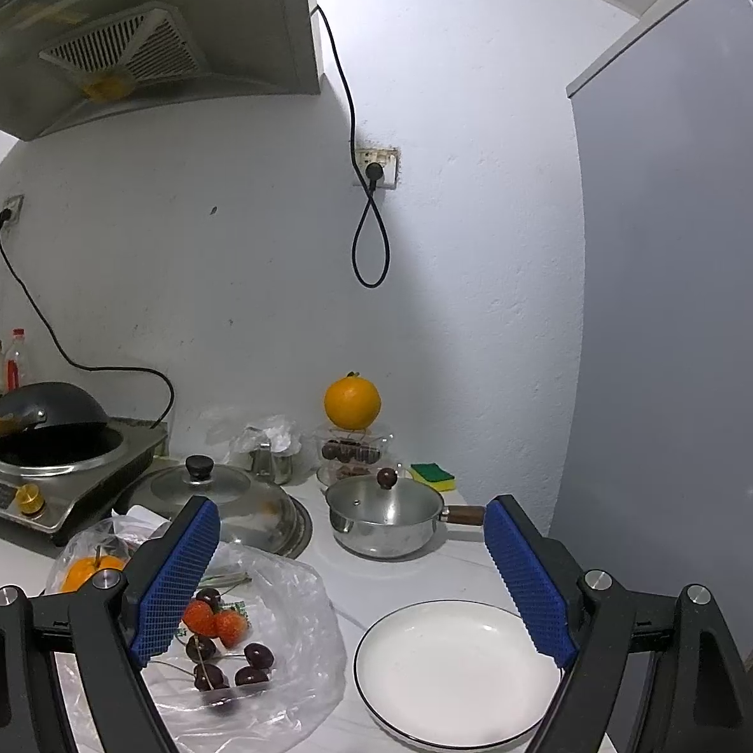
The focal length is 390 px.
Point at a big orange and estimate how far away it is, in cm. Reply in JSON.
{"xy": [351, 398], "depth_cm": 63.0}
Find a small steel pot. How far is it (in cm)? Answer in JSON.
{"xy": [411, 507], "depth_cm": 54.9}
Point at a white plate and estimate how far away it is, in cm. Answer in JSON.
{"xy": [457, 677], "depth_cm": 27.2}
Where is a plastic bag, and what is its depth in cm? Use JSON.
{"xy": [245, 714], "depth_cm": 22.3}
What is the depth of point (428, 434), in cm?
79.9
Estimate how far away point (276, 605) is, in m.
0.343
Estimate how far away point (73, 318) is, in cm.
75.0
